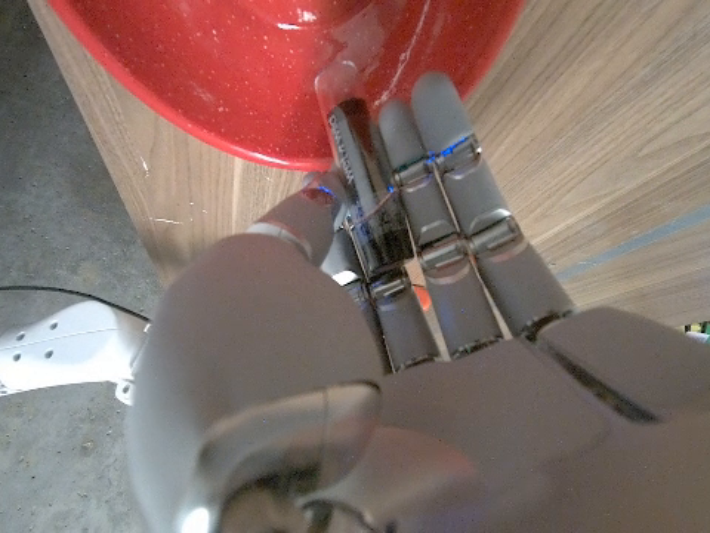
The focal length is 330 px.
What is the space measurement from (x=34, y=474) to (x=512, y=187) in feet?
3.08

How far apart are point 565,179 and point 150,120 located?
30.4 cm

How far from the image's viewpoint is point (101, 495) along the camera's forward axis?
2.054 ft

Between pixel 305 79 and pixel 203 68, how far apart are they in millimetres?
51

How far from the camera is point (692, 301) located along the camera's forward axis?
411mm

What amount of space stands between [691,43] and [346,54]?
164 millimetres

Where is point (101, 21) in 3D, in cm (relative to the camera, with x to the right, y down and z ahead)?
(-10.0, -8.8, 12.8)

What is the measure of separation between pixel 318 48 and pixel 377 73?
0.112 feet

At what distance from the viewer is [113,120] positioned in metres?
0.23

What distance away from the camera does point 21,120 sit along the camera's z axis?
2.656 feet

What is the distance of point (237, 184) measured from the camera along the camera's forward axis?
284 millimetres

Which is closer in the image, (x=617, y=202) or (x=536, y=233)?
(x=617, y=202)

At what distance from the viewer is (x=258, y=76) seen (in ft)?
0.57

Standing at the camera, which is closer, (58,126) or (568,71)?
(568,71)

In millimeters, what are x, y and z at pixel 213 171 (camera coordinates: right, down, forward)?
(-118, -73, 271)

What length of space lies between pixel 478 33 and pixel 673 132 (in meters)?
0.17

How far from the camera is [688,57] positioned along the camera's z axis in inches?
6.89

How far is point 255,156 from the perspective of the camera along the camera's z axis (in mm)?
173

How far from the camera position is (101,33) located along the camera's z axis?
128mm

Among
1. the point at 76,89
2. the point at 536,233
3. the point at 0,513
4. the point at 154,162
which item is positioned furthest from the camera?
the point at 0,513

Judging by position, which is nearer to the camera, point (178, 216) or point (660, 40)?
point (660, 40)

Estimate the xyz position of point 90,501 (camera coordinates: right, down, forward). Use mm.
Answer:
(-536, 438, 617)

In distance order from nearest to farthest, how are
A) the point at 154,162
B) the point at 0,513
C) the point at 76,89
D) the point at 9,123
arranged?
the point at 76,89 < the point at 154,162 < the point at 0,513 < the point at 9,123
